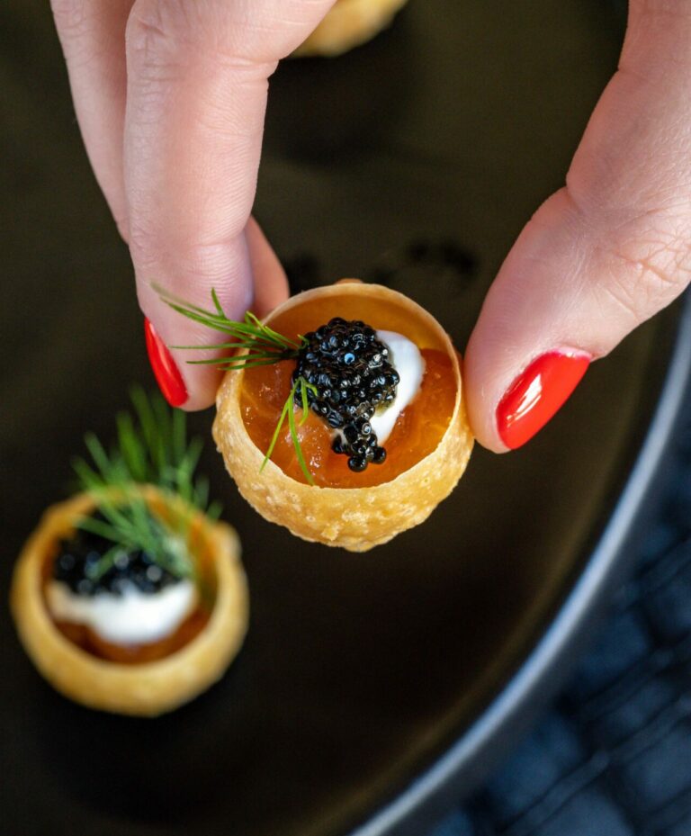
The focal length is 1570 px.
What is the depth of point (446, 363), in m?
0.187
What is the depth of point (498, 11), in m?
0.276
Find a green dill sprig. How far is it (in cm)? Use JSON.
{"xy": [253, 358], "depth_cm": 18.5}
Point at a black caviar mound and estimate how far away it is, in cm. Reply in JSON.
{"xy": [348, 385], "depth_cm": 17.7}
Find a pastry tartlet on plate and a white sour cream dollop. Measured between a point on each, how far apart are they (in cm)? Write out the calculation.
Pastry tartlet on plate: pixel (130, 597), depth ~ 25.5 cm
White sour cream dollop: pixel (125, 611), depth ~ 25.5 cm
Offset across the image ~ 0.2 cm
Depth offset = 25.5 - 25.5 = 0.0 cm
Straight-line distance = sqrt(offset across the image**2 + depth offset**2) = sqrt(0.2**2 + 0.0**2) = 0.2 cm
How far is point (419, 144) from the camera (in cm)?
27.7
